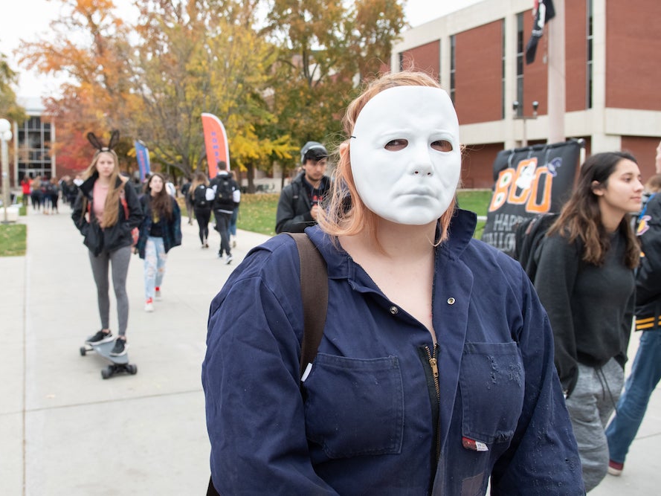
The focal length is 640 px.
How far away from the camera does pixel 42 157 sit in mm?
70992

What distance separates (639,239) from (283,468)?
2.84 metres

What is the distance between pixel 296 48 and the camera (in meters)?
41.0

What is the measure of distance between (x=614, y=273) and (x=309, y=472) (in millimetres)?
2101

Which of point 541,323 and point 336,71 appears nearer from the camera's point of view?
point 541,323

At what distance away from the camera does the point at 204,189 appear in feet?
46.1

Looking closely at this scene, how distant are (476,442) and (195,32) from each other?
106 feet

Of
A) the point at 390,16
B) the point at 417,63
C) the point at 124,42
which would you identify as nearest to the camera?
the point at 417,63

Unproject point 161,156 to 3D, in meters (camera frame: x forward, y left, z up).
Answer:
(31.93, 8.33, 4.52)

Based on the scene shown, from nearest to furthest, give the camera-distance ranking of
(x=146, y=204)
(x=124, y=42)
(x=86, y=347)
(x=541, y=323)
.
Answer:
(x=541, y=323)
(x=86, y=347)
(x=146, y=204)
(x=124, y=42)

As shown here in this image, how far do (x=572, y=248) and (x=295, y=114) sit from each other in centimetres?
3852

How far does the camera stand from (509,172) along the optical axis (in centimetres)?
618

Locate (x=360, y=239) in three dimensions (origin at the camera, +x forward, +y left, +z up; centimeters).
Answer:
(173, -8, 2)

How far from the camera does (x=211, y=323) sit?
62.7 inches

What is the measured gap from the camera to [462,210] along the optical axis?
1.86m

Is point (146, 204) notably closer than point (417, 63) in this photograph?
No

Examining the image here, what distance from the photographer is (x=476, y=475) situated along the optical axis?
1.58 metres

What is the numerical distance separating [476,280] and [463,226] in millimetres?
183

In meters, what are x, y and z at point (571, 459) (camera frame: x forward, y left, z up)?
(1.73, -0.65, -0.57)

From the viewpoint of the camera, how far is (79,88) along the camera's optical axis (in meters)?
34.9

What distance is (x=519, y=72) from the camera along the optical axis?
4183cm

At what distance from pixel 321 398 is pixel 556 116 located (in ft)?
27.8
